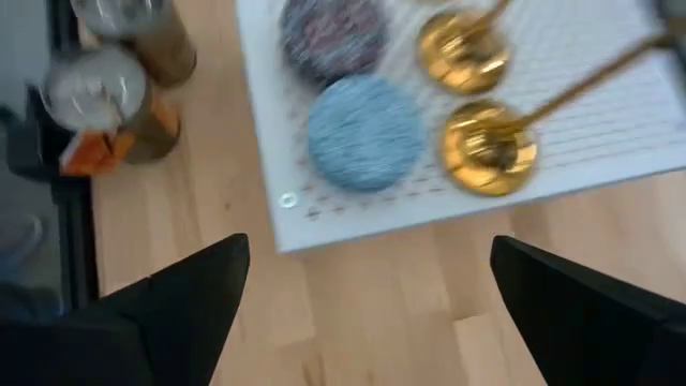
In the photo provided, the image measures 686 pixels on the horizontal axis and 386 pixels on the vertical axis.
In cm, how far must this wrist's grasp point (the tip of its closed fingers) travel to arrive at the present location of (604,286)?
5.8

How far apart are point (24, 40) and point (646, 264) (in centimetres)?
72.2

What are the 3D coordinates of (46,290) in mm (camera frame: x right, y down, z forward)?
(-270, 90, 316)

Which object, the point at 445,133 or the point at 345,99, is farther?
the point at 445,133

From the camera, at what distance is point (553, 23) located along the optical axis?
263mm

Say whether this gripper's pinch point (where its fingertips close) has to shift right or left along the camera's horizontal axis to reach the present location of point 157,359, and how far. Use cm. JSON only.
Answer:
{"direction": "left", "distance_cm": 4.4}

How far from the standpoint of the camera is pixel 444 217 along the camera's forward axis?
21.7cm

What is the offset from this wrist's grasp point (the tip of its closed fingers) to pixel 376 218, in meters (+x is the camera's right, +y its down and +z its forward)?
(0.011, -0.002, 0.102)

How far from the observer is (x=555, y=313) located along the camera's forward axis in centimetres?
8.0

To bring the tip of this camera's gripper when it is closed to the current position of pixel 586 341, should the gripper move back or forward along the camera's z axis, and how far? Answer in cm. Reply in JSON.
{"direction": "back", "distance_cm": 3.8}

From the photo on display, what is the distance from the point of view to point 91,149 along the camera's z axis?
266mm

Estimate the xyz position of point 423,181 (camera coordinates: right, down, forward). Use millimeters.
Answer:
(52, -6, 221)

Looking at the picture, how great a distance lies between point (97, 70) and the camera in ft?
0.91

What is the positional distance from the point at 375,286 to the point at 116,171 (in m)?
0.28

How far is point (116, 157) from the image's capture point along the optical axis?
11.30 inches

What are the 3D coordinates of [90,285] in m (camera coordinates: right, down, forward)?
(-0.231, 0.087, 0.318)

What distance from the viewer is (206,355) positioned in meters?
0.08

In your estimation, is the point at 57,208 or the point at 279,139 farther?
the point at 57,208

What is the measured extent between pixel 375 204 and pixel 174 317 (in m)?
0.15

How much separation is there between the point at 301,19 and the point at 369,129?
0.07m

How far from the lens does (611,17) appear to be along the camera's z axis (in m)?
0.27

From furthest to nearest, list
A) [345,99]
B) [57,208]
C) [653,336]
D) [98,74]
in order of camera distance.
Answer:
[57,208]
[98,74]
[345,99]
[653,336]

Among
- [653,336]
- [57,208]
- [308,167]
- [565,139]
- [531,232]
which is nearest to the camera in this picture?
[653,336]

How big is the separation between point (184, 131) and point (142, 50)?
85 millimetres

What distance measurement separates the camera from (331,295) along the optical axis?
345 millimetres

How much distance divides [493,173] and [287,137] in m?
0.13

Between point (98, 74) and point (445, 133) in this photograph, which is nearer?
point (445, 133)
